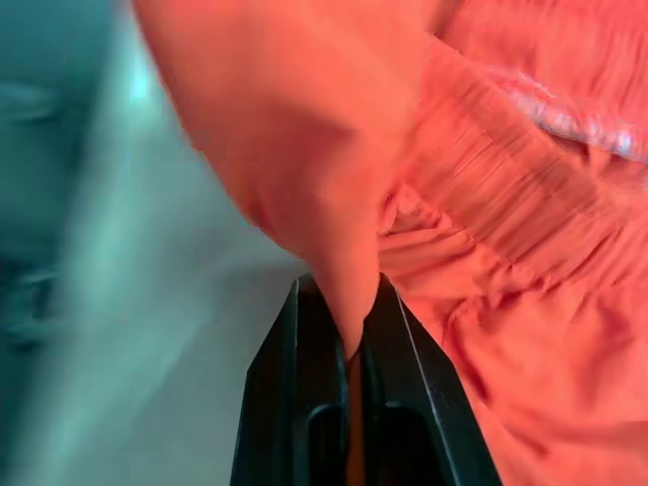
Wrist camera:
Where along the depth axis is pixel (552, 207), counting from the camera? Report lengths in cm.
10.2 cm, roughly.
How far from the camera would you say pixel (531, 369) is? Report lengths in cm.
Somewhere near 10.2 cm.
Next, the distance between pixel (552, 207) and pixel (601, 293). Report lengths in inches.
~1.2 in
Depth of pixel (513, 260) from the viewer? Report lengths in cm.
It's roughly 10.3 cm from the lens.
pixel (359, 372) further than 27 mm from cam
yes
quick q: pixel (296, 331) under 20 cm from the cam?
yes
